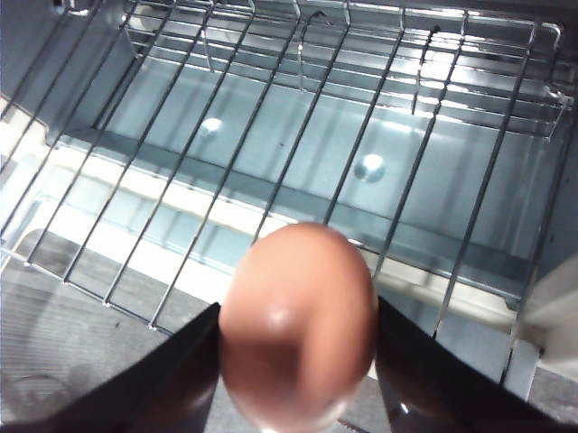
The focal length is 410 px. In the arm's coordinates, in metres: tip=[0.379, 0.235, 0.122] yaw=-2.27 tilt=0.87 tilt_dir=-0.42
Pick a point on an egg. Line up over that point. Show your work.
Egg: pixel (298, 325)
Going straight down, the gripper lands at: (299, 312)
Gap right in the picture: about 0.009 m
Gap up in the picture: about -0.009 m
Picture right, in the arm's axes = (cos(yaw), sin(yaw)) = (cos(-2.27), sin(-2.27)) = (-0.644, -0.765)
Picture up, in the arm's axes = (-sin(yaw), cos(yaw)) = (0.765, -0.644)
Move = gap right * picture right + gap up * picture up = 0.009 * (-0.644, -0.765) + (-0.009) * (0.765, -0.644) = (-0.013, -0.001) m
New position = tip + move = (0.379, 0.235) + (-0.013, -0.001) = (0.366, 0.234) m
Length of the move = sqrt((-0.013)^2 + (-0.001)^2) = 0.013 m
Lined up before moving (within 0.02 m)? 0.013 < 0.02, so yes
